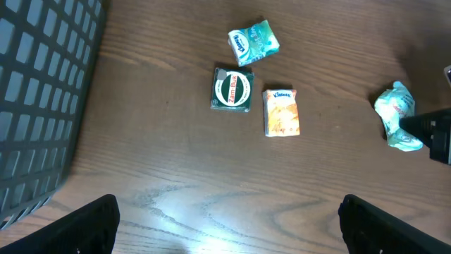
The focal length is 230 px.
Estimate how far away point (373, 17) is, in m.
0.419
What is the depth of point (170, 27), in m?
0.382
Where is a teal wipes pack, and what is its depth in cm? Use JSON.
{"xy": [252, 41], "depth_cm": 35.7}
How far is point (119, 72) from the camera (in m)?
0.369
